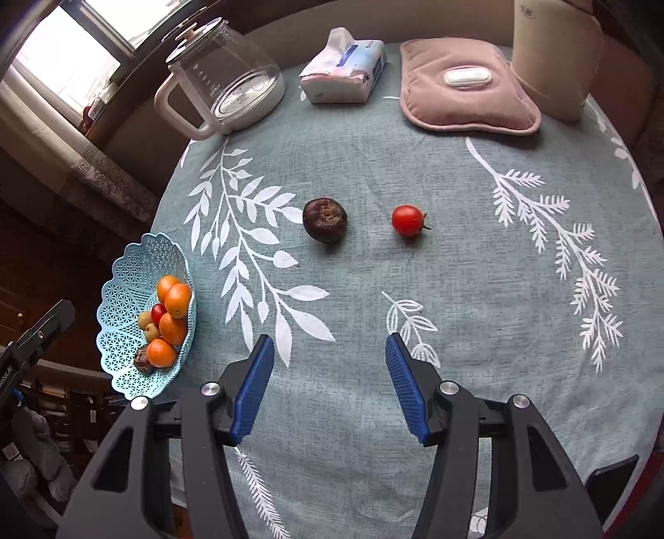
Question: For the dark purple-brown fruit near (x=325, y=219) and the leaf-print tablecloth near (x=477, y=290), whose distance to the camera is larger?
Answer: The dark purple-brown fruit is the more distant one.

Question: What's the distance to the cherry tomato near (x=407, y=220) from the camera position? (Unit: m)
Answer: Approximately 0.202 m.

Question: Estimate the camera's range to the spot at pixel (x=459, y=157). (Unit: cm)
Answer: Depth: 21.7 cm.

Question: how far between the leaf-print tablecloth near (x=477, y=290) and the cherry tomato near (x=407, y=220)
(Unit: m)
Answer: Looks like 0.083 m.

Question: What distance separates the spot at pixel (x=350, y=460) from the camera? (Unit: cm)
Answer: I'd say 17.6 cm.

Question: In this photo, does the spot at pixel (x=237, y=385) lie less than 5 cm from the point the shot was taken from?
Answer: nope

